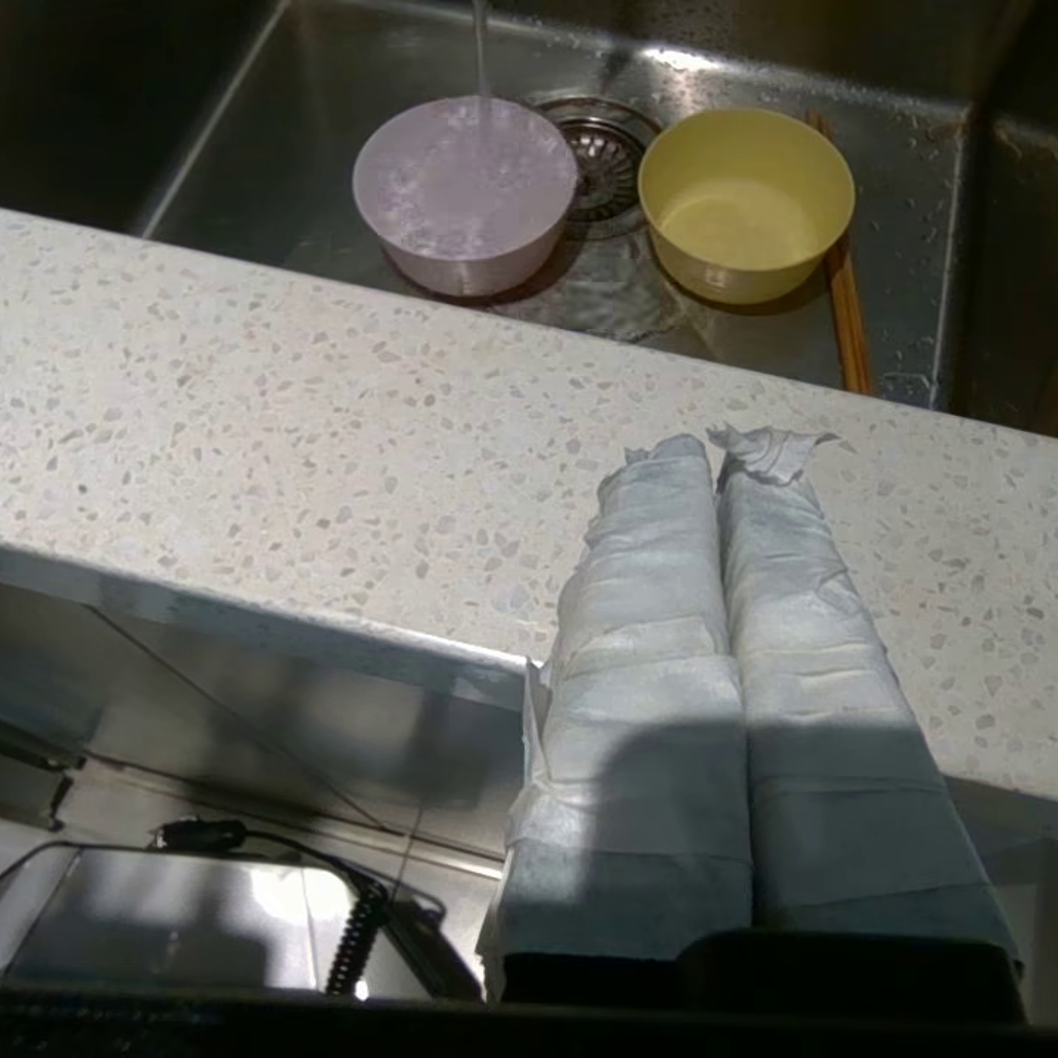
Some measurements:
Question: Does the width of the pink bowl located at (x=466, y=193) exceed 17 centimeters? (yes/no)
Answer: No.

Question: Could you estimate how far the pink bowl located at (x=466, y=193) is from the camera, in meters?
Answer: 0.527 meters.

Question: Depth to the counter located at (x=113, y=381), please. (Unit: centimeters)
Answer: 24.2 centimeters.

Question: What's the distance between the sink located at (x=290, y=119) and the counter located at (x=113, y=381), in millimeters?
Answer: 430 millimeters.

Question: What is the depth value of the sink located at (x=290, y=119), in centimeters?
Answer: 60.1 centimeters.

